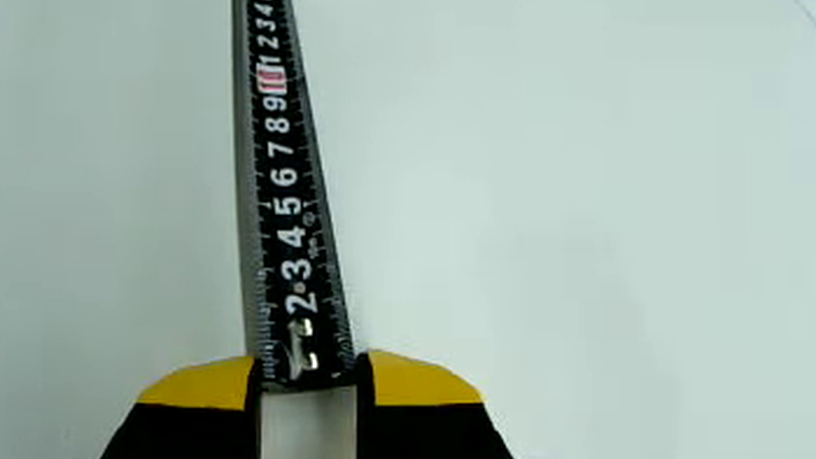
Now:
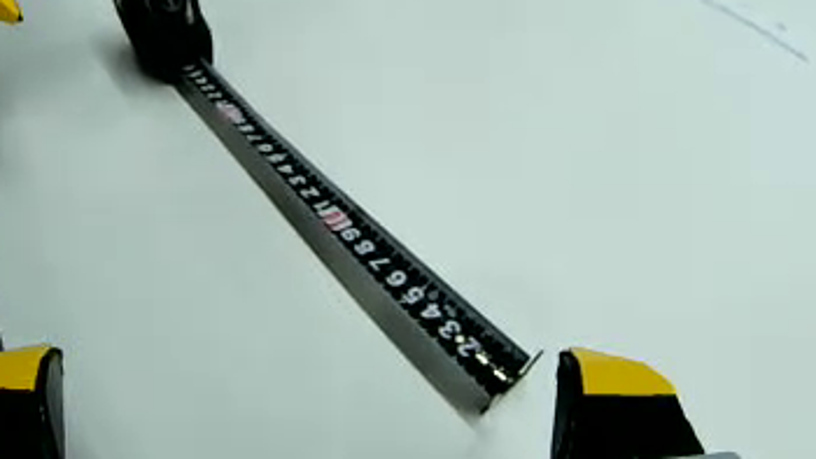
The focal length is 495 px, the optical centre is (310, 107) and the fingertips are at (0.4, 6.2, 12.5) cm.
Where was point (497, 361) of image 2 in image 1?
[317, 345]
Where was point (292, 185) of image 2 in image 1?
[254, 26]
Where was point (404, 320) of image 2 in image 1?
[260, 229]
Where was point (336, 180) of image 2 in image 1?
[304, 43]
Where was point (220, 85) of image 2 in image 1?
out of view
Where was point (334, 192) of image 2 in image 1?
[293, 53]
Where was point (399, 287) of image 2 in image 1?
[279, 189]
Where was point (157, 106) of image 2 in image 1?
out of view
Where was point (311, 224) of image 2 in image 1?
[243, 76]
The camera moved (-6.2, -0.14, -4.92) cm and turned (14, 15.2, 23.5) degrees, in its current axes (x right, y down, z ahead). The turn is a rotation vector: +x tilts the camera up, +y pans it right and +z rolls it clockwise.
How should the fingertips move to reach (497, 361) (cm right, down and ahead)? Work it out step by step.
Same point in image 1: (317, 345)
Lens distortion: too large to triangulate
Estimated depth ≈ 14.6 cm
Right of the camera ≈ 6.5 cm
Down from the camera ≈ 8.8 cm
From the fingertips = (right, down, depth) − fingertips = (6.5, 8.8, 14.6) − (0.4, 6.2, 12.5) = (6.1, 2.6, 2.1) cm
Between the fingers? no
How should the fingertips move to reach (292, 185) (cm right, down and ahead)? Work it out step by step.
Same point in image 1: (254, 26)
Lens distortion: small
Without the rotation = (254, 26) rotated by (-14, -15.2, -23.5) degrees = (112, 203)
Shift in x = 112 − 292 = -180 px
Pixels from centre = 112 − 310 = -198 px
Depth = (focal length × move right − pixels from centre × move ahead) / shift = (495 × (-6.2) − (-198) × (-4.92)) / (-180) = (-3069 − 974.16) / (-180) = -4043.16 / (-180) = 22.5 cm
Right of the camera = (x − centre x) × depth / focal length = (292 − 310) × 22.5 / 495 = -0.8 cm
Down from the camera = (y − centre y) × depth / focal length = (185 − 107) × 22.5 / 495 = 3.5 cm
From the fingertips = (right, down, depth) − fingertips = (-0.8, 3.5, 22.5) − (0.4, 6.2, 12.5) = (-1.2, -2.7, 10.0) cm
Between the fingers? no
